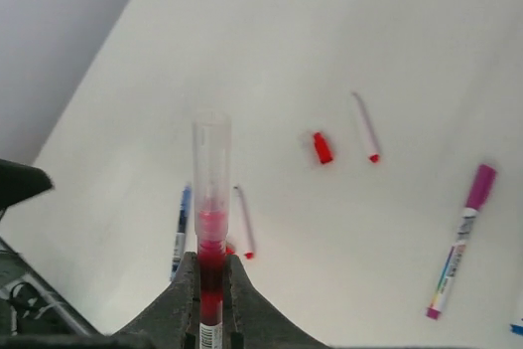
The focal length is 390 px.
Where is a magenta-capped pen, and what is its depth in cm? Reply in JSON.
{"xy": [485, 175], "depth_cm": 32.9}
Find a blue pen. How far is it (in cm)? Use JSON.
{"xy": [181, 235], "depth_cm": 45.9}
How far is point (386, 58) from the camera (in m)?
0.410
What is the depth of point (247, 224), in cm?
42.7
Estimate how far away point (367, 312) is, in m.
0.348
